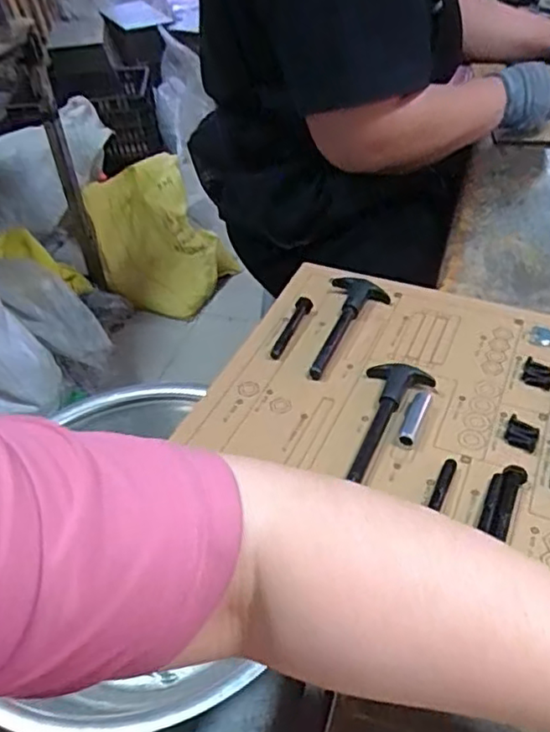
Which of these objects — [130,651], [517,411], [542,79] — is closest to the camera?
[130,651]

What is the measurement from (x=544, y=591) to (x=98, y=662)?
16.2 centimetres

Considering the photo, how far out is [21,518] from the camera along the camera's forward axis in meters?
0.190

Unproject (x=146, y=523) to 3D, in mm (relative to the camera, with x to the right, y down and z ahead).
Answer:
(-42, 52, 209)

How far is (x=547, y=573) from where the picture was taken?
0.787 feet

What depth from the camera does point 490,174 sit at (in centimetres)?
80.3

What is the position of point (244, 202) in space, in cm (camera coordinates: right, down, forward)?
(-4.5, -25.0, 98.5)

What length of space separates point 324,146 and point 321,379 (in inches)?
12.56

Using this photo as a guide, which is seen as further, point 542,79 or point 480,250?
point 542,79

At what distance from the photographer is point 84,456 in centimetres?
21.8

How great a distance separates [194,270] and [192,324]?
0.726ft

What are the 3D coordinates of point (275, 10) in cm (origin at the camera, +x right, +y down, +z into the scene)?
(0.2, -46.1, 84.2)

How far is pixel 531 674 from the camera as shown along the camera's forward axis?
0.217 m

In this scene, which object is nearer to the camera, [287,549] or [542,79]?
[287,549]

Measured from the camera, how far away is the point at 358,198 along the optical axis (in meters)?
0.857

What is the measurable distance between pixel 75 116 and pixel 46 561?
263.2 centimetres

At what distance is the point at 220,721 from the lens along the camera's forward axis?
532 mm

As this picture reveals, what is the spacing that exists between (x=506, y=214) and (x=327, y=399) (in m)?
0.378

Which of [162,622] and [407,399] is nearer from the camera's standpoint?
[162,622]

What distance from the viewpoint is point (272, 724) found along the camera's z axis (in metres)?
0.524

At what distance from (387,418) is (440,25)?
575 millimetres

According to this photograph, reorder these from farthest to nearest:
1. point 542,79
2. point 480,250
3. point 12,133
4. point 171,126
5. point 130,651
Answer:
point 171,126, point 12,133, point 542,79, point 480,250, point 130,651

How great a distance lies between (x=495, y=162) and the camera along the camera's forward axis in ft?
2.727
